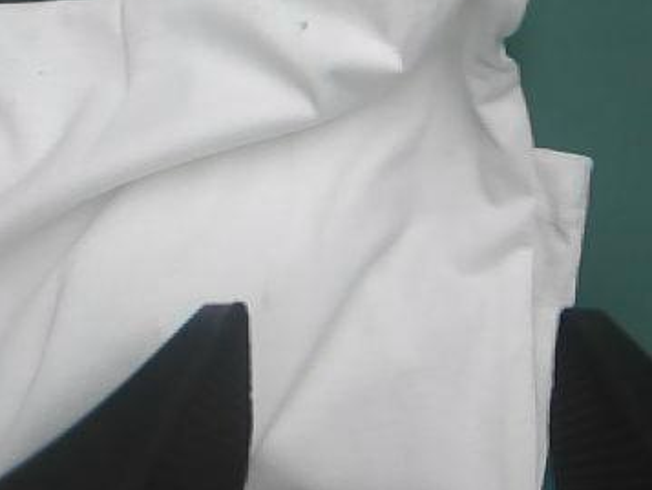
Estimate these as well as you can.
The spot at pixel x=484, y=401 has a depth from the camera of 290 millimetres.
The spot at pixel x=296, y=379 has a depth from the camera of 291 millimetres.
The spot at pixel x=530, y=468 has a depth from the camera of 288 millimetres.
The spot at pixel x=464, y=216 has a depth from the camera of 289 millimetres.
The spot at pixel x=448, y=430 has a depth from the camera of 292 millimetres.
